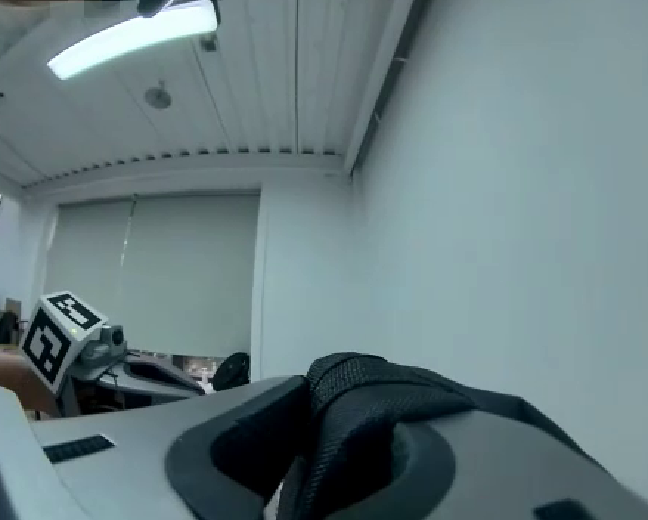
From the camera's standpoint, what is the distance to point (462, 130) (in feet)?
2.803

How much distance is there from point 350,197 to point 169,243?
8.005 ft

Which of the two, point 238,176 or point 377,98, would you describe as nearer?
point 377,98

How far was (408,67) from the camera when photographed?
1.299 meters

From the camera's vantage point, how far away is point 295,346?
7.244 feet

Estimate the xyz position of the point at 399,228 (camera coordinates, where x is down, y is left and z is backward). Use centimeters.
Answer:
(-22.7, -53.9, -156.1)

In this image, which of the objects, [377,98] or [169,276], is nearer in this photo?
[377,98]

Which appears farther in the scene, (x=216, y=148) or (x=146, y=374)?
(x=216, y=148)

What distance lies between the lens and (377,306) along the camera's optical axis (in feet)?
6.174

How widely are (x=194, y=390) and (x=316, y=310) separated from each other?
2.167 m

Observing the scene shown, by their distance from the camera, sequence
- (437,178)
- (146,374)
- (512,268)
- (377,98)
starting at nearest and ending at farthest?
(146,374) → (512,268) → (437,178) → (377,98)

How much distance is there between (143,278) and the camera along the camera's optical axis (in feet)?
8.020

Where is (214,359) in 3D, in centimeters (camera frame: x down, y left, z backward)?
(117.3, 127.5, -233.0)

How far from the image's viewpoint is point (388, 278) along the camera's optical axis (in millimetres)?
1701

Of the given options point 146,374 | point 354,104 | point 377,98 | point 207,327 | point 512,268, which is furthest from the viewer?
point 207,327

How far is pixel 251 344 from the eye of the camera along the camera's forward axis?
217.9 centimetres

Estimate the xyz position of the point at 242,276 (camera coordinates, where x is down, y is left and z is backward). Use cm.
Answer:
(20.4, 97.6, -258.7)

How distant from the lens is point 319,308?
7.636ft

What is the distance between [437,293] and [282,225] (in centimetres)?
189.8

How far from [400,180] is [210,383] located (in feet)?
9.215

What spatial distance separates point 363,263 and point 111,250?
136.96 inches

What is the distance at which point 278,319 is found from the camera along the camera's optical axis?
2.267 meters

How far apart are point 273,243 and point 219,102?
1591mm
